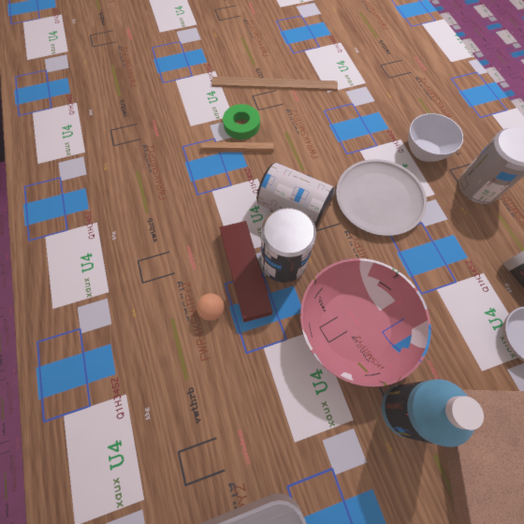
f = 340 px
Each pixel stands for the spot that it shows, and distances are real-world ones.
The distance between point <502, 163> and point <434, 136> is 0.16 m.
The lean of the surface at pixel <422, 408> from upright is 35 deg.
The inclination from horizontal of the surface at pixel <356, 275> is 52 deg.
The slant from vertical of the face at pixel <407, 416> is 0 deg.
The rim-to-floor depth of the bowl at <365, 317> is 0.05 m.
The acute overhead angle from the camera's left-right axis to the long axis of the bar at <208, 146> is 0 deg.
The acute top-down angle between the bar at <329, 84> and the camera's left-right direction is 2 deg.
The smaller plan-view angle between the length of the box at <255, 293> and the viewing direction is 16 deg.
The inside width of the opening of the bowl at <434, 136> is 0.09 m.
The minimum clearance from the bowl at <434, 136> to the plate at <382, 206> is 0.03 m.
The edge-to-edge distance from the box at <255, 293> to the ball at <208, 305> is 0.02 m.
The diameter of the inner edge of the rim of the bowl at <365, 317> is 0.17 m.
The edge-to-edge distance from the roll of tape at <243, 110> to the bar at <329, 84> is 0.07 m.
